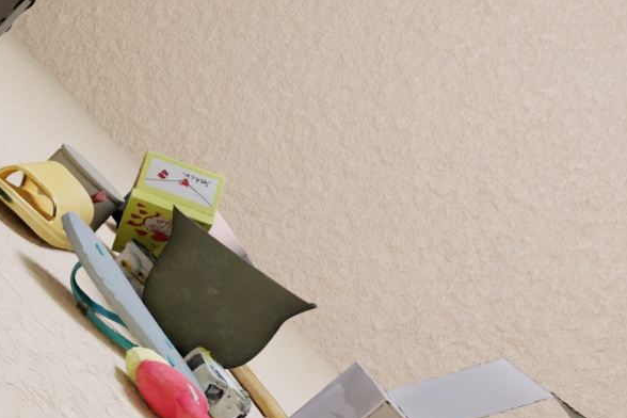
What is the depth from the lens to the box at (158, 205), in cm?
139.9
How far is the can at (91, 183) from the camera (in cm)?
145.0
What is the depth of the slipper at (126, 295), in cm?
105.4
